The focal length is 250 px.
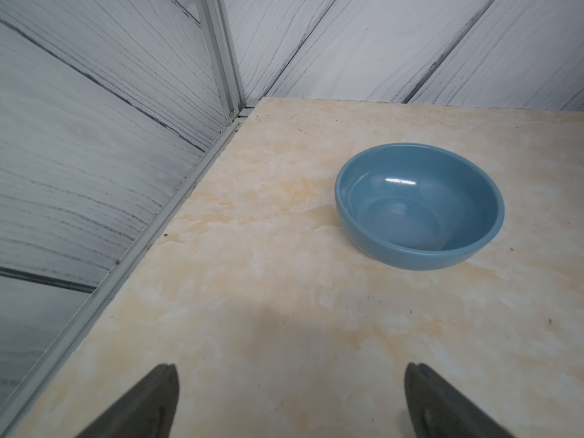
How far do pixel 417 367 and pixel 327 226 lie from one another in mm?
142

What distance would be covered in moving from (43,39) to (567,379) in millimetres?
441

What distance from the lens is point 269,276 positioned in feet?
0.637

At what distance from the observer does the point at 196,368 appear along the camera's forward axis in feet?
0.502

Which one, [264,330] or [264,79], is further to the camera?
[264,79]

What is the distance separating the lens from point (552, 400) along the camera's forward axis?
0.461 feet

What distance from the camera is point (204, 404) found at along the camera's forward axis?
140 millimetres

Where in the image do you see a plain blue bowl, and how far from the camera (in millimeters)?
(418, 204), 223 millimeters

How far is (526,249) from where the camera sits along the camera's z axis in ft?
0.654

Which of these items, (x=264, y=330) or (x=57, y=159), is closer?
(x=264, y=330)

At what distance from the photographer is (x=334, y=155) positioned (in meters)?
0.287

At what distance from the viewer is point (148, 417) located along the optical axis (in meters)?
0.070

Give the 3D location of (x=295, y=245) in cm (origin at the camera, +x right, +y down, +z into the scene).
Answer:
(0.3, 2.2, 21.2)

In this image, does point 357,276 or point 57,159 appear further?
point 57,159

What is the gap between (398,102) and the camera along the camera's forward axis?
0.383 metres

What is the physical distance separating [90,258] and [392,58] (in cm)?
44.5

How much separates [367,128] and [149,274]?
287mm

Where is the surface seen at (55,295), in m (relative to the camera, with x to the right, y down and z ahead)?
(-0.235, 0.071, 0.228)
